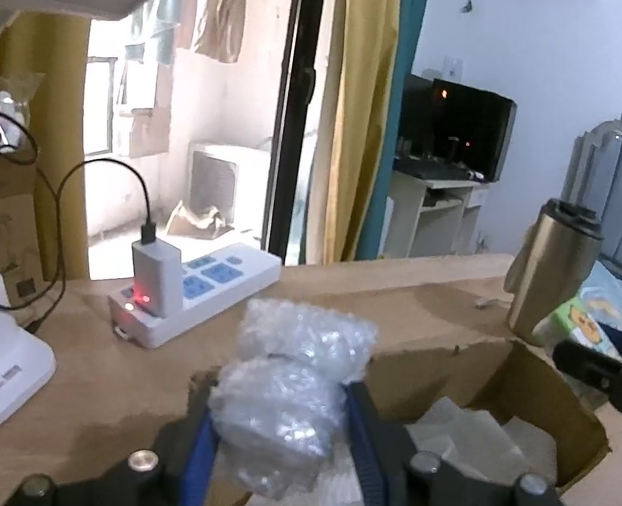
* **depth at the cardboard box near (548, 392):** 0.24m.
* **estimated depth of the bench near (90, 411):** 0.22m.
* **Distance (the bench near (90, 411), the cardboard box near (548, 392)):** 0.35m.
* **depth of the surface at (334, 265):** 0.50m.
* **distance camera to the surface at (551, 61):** 1.57m.
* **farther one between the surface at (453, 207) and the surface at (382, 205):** The surface at (453, 207).
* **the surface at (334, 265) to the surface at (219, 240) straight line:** 1.79m.
